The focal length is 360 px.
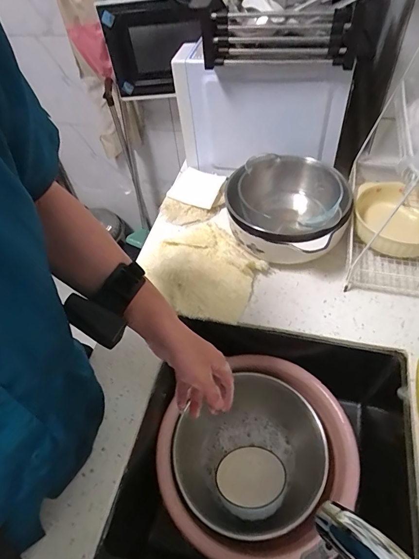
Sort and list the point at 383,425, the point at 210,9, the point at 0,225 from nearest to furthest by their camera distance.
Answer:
the point at 0,225
the point at 210,9
the point at 383,425

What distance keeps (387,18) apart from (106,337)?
808 mm

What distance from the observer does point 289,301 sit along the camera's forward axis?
62.1cm

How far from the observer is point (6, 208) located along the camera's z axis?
0.249 m

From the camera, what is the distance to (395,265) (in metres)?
0.642

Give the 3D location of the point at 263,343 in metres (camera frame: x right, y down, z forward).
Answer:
(0.100, 0.119, 0.668)

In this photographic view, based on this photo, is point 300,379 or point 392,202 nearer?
point 300,379

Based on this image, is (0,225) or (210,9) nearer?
(0,225)

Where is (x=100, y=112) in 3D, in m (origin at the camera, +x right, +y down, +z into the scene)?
(-0.385, -0.591, 1.273)

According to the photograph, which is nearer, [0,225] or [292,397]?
[0,225]

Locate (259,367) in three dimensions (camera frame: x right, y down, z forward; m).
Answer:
(0.091, 0.159, 0.653)

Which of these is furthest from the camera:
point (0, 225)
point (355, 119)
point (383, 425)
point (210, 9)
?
point (355, 119)

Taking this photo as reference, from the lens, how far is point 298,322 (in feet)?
1.932

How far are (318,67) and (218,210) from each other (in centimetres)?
31.5

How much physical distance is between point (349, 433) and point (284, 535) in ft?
0.593

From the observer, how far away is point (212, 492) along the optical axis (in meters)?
0.611

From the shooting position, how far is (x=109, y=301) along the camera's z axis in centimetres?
40.2

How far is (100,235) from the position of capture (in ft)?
1.343

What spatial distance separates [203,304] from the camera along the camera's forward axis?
627 millimetres

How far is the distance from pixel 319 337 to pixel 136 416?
12.03 inches

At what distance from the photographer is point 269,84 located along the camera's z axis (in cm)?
65.0

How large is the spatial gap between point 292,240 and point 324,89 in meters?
0.273

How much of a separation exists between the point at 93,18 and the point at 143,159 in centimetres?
49.7
